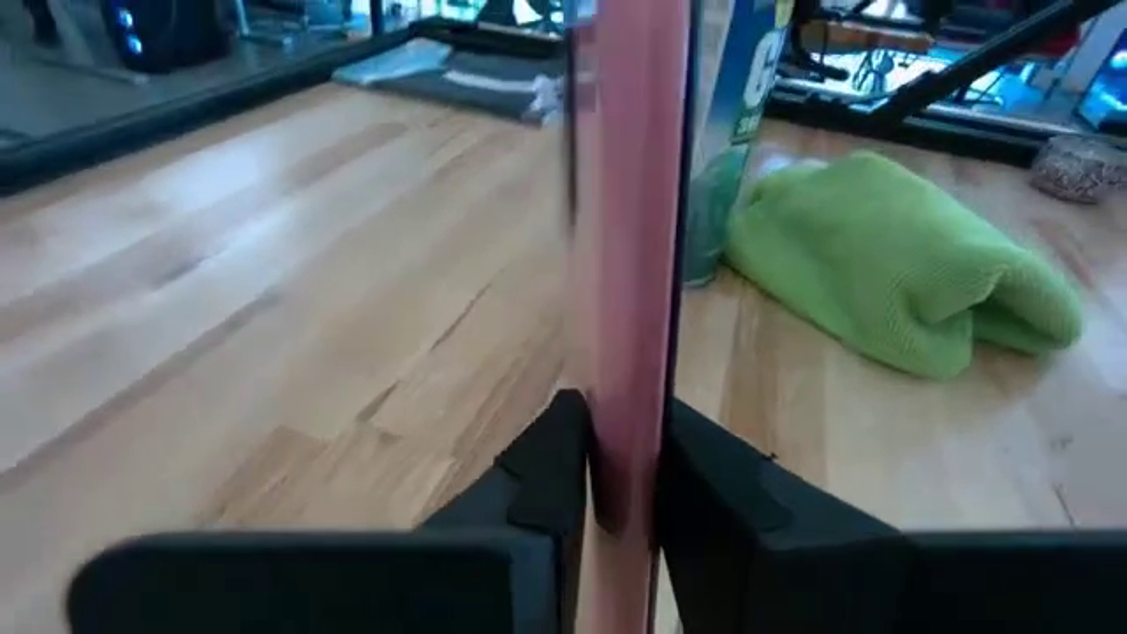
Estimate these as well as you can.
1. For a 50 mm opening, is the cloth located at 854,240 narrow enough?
No
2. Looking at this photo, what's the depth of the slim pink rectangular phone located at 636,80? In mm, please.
About 70 mm from the camera.
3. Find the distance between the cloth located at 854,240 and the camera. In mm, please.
273 mm, roughly.
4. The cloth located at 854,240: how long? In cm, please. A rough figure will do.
Roughly 16 cm at its longest.
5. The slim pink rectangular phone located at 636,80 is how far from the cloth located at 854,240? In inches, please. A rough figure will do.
Roughly 10 in.
